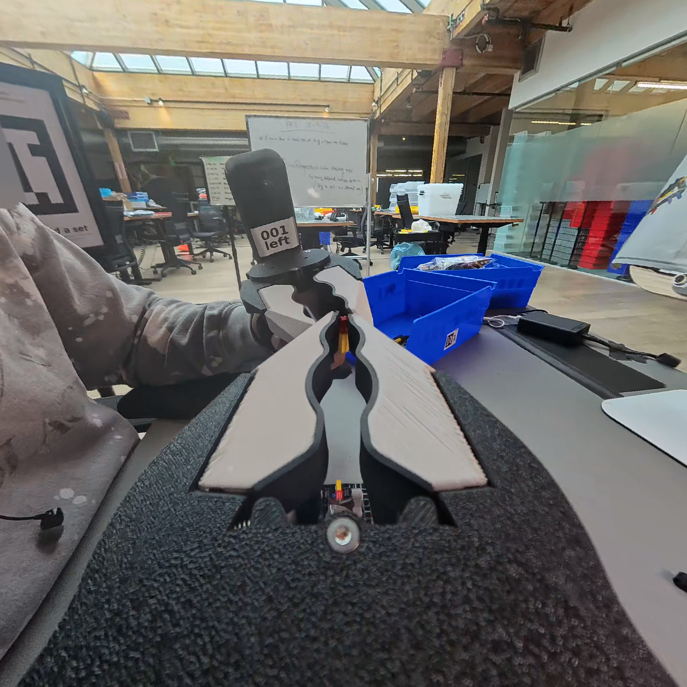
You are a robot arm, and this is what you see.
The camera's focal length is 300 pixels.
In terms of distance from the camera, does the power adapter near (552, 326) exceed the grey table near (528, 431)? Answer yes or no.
Yes
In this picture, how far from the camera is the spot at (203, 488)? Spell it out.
Six centimetres
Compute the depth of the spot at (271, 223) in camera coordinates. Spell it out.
Twenty-five centimetres
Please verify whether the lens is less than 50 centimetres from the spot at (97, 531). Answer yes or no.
Yes
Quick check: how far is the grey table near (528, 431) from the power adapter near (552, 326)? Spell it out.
Thirty-one centimetres
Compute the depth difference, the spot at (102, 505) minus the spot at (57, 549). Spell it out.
Six centimetres
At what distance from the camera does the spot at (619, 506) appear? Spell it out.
Twenty-five centimetres
